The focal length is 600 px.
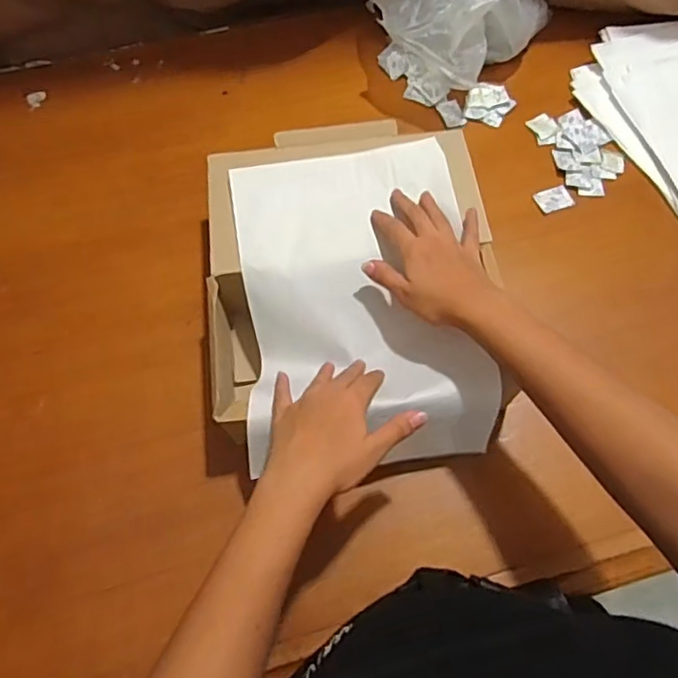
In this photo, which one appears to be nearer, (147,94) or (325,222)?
(325,222)

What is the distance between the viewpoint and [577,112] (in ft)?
2.369

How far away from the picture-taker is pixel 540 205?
0.694 m

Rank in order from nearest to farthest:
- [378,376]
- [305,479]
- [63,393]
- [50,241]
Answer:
1. [305,479]
2. [378,376]
3. [63,393]
4. [50,241]

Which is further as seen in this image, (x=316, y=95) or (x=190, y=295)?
(x=316, y=95)

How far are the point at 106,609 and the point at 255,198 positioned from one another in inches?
15.46

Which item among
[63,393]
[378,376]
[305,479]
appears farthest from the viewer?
[63,393]

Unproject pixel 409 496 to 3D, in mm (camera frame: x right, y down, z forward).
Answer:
(67, 144, 586)

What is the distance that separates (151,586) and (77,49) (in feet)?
2.332

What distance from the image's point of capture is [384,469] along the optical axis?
1.959 feet

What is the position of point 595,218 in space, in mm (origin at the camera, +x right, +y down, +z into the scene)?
(299, -142, 681)

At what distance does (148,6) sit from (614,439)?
81.6cm

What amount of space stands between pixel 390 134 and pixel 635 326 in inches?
13.16

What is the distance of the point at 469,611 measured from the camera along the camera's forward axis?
0.458 m

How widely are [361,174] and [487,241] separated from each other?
5.60 inches

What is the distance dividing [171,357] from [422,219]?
0.972 feet

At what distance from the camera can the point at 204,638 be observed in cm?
37.9

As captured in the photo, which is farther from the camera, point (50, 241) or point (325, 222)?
point (50, 241)

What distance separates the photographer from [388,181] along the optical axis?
58.6 cm

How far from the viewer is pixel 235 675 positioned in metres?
0.370

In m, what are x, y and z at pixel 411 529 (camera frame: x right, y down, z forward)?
(0.067, 0.171, 0.578)

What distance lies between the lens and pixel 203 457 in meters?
0.608

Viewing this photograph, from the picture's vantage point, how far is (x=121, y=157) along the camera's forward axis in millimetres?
748
